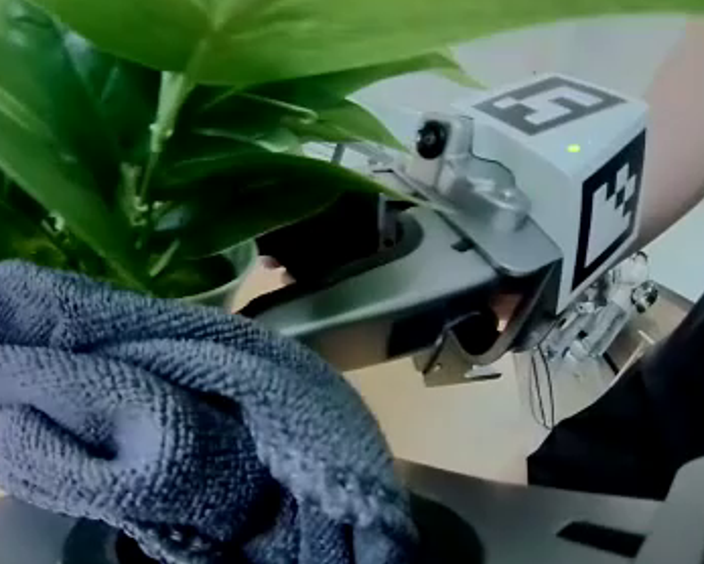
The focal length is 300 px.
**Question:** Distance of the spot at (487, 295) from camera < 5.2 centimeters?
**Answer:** No.

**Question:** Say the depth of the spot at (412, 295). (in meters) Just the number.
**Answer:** 0.098

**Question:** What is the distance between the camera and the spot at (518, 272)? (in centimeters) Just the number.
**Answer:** 10.3

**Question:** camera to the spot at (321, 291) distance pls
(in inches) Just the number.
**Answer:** 3.8

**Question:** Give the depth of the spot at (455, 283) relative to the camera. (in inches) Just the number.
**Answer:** 4.0

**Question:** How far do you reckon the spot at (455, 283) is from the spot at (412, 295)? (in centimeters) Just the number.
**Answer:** 1.6

